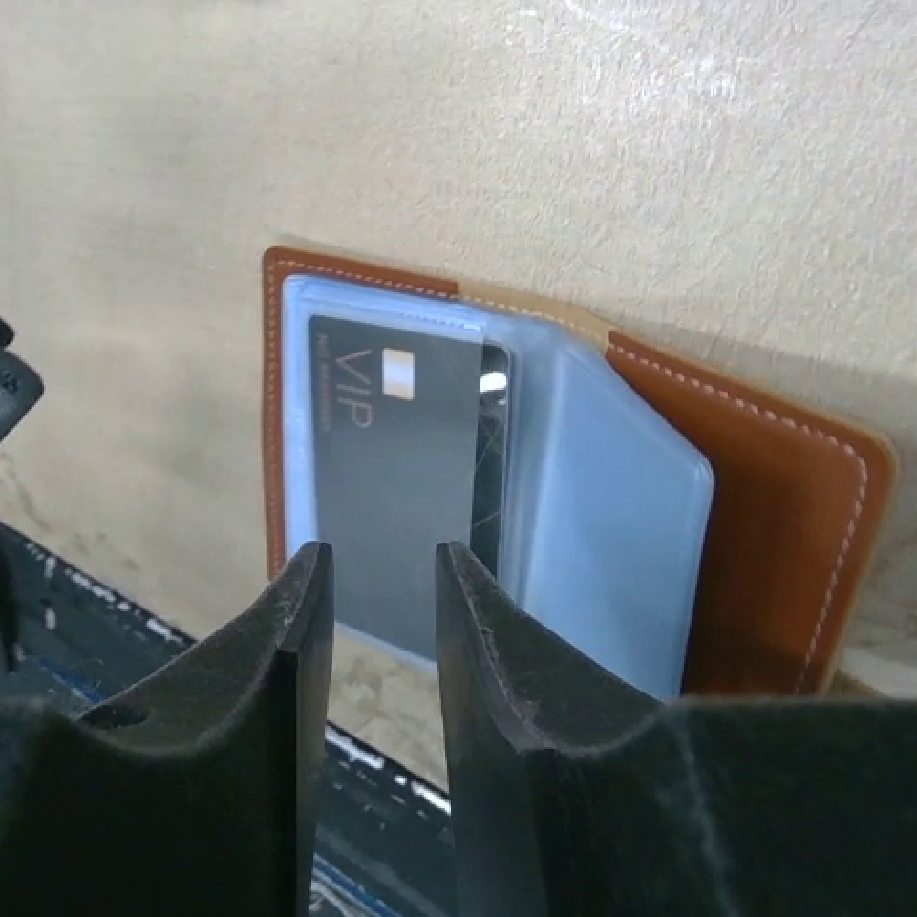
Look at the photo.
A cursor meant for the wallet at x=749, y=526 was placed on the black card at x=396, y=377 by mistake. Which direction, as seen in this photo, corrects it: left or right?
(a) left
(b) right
b
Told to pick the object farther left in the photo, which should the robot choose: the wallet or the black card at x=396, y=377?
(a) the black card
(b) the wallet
a
